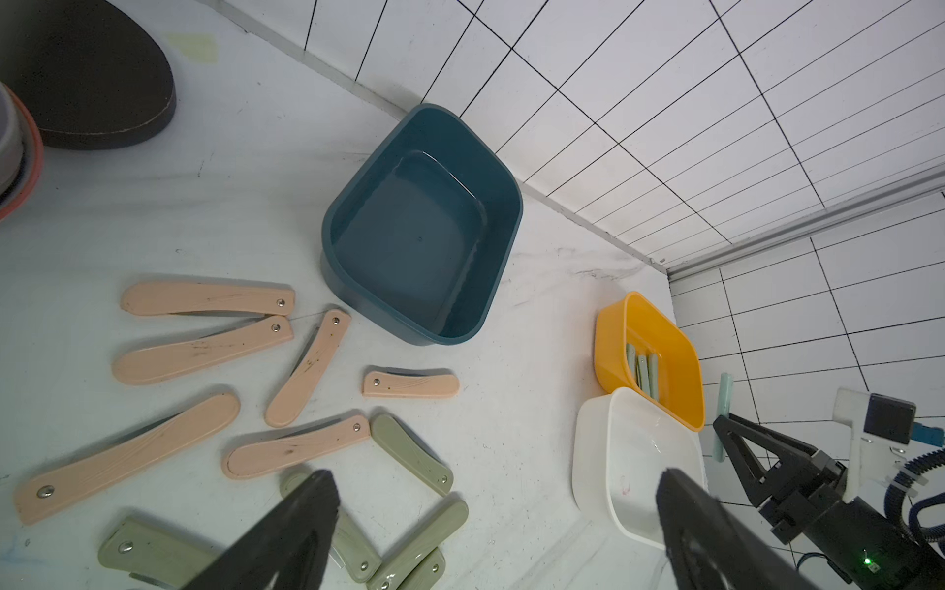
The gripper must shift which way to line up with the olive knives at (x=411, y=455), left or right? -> Left, judging by the image.
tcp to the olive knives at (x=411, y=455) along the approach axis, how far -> Still 147mm.
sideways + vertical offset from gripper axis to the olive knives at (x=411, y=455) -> The gripper should go 71mm to the left and 170mm down.
